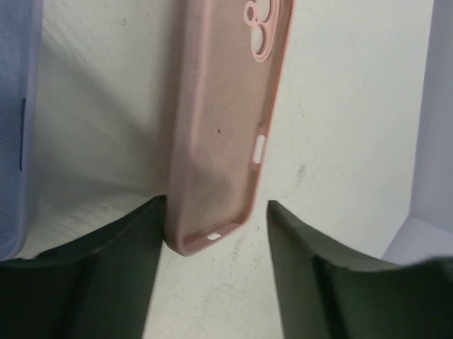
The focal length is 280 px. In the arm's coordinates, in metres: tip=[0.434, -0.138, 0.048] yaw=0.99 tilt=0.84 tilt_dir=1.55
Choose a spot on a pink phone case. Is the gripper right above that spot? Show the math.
Pink phone case: pixel (230, 78)
Spot straight below the gripper: (199, 194)
Error right in the picture ~ 0.026 m
Error up in the picture ~ 0.060 m
Picture right, in the arm's axes = (cos(yaw), sin(yaw)) = (cos(0.99), sin(0.99)) = (0.549, 0.836)
Picture up, in the arm's axes = (-sin(yaw), cos(yaw)) = (-0.836, 0.549)
Move = error right * picture right + error up * picture up = 0.026 * (0.549, 0.836) + 0.060 * (-0.836, 0.549) = (-0.036, 0.055) m
Target = tip + move = (0.434, -0.138) + (-0.036, 0.055) = (0.398, -0.083) m
Length of the move = sqrt((-0.036)**2 + 0.055**2) = 0.066 m
Lined up (within 0.02 m)? 0.066 >= 0.02, so no
